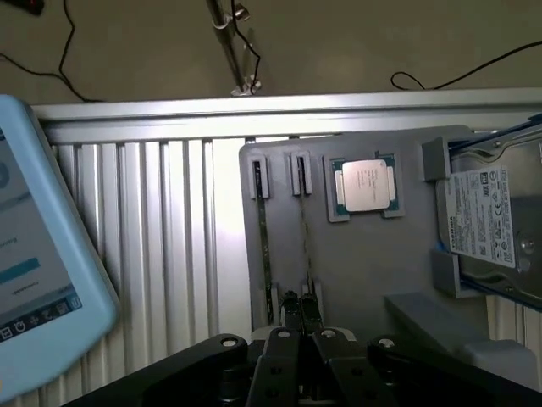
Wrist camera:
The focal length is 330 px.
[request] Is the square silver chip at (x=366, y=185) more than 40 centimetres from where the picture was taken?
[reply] No.
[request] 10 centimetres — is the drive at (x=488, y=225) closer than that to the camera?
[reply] No.
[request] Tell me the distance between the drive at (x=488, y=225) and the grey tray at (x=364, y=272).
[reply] 10.6 centimetres.
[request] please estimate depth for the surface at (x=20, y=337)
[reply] 26.7 centimetres.
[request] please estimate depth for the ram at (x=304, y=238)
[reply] 29.0 centimetres.
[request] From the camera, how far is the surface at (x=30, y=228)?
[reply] 26.4 centimetres.
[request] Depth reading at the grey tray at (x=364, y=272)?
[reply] 28.9 centimetres.
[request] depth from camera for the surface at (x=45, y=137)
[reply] 27.6 centimetres.
